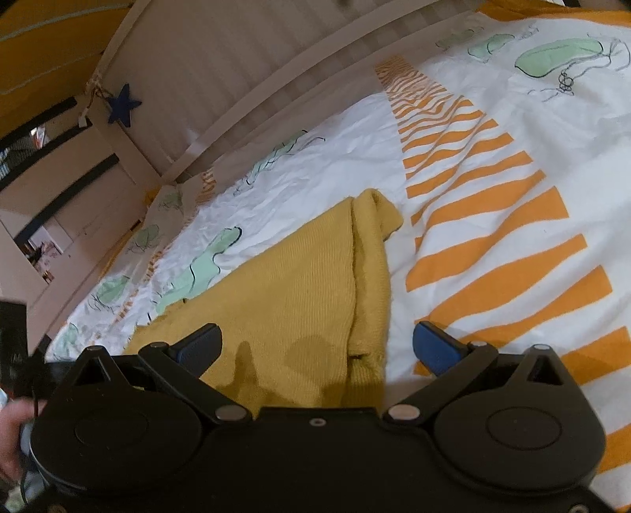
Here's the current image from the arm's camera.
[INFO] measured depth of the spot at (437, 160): 8.4 inches
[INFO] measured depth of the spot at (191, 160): 48.6 inches
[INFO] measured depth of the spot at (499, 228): 4.8 inches
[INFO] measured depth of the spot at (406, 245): 6.6 inches
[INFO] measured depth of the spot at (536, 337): 3.0 inches
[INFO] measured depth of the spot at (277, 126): 37.8 inches
